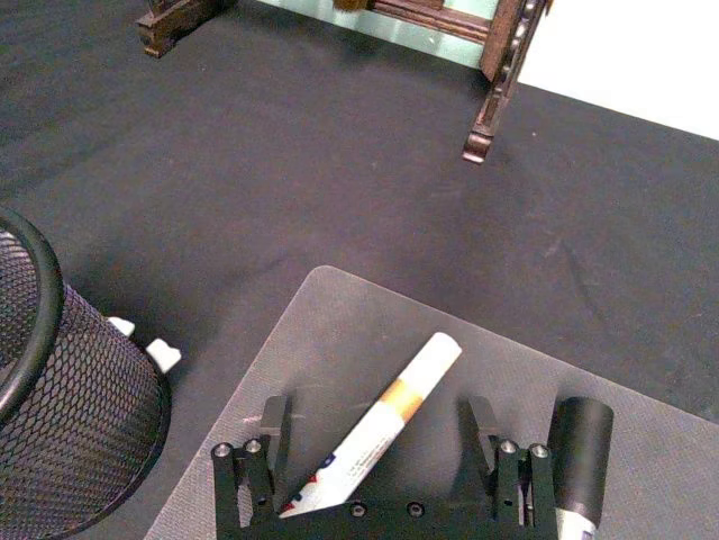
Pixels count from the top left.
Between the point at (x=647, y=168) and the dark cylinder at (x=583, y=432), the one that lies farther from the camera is the point at (x=647, y=168).
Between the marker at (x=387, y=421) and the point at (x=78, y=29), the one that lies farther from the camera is the point at (x=78, y=29).
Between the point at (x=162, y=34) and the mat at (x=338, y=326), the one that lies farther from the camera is the point at (x=162, y=34).
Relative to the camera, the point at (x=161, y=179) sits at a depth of 26.4 cm.
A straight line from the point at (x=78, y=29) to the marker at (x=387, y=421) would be 37.8 cm long.
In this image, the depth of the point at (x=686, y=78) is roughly 27.6 cm.
